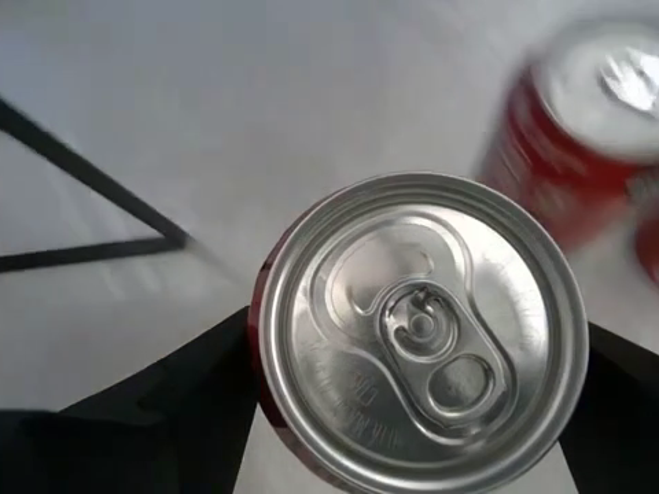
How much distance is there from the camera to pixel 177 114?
1.004ft

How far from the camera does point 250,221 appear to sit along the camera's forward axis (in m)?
0.28

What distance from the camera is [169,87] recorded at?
314mm

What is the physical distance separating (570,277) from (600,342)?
0.01 m

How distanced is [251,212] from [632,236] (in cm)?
21.9

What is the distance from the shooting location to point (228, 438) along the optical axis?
0.08 meters

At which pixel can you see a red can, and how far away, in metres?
(422, 330), 0.077 metres

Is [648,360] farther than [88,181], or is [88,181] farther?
[88,181]

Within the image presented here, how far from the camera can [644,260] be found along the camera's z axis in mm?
228

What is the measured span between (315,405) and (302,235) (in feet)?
0.10

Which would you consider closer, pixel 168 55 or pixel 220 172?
pixel 220 172

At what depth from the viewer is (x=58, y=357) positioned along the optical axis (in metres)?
0.26

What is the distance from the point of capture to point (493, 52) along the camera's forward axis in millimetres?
290

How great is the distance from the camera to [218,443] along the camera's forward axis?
77 millimetres

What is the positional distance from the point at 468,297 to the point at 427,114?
22.8 cm

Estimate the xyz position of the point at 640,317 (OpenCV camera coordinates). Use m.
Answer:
(0.164, 0.037, 0.230)

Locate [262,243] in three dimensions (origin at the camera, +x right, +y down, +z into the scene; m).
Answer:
(-0.040, -0.002, 0.269)

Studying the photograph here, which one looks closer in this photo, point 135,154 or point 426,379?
point 426,379
